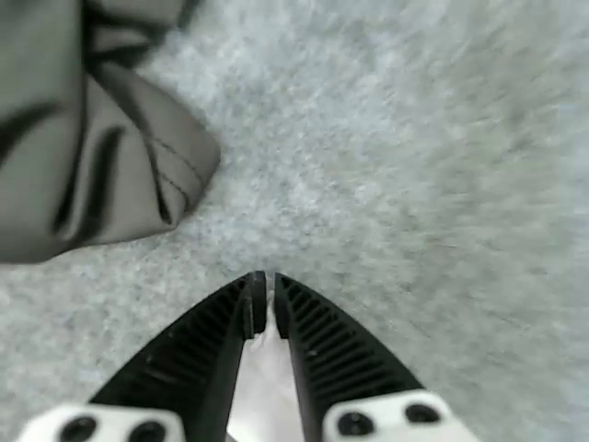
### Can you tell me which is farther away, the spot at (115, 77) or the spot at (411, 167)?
the spot at (411, 167)

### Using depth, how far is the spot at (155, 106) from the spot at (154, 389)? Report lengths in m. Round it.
0.08 m

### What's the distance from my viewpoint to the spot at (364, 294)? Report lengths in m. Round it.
0.15 m

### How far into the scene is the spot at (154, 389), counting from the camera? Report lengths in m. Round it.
0.08 m

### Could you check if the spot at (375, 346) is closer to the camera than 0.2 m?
yes

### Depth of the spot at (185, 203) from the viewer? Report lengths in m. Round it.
0.13 m

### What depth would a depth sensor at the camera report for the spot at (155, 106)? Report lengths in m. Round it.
0.12 m

